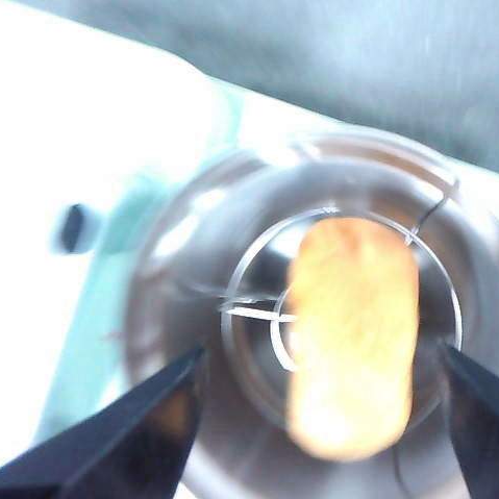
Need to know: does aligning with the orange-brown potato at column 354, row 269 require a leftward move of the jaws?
no
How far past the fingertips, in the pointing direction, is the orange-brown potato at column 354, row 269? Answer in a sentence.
The forward distance from the fingertips along the approach axis to the orange-brown potato at column 354, row 269 is 7.2 centimeters.
